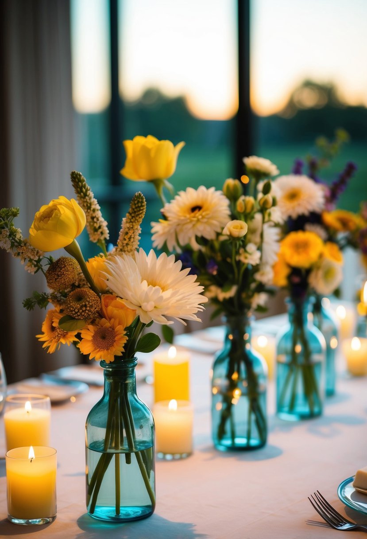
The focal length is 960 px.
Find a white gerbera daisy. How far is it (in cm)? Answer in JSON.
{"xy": [156, 287], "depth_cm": 88.7}
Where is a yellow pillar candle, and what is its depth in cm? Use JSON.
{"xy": [31, 484], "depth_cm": 94.2}
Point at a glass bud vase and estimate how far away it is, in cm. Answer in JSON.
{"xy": [119, 450], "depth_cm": 93.8}
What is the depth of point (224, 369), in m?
1.192
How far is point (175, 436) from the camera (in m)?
1.154
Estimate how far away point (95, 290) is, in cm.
93.6
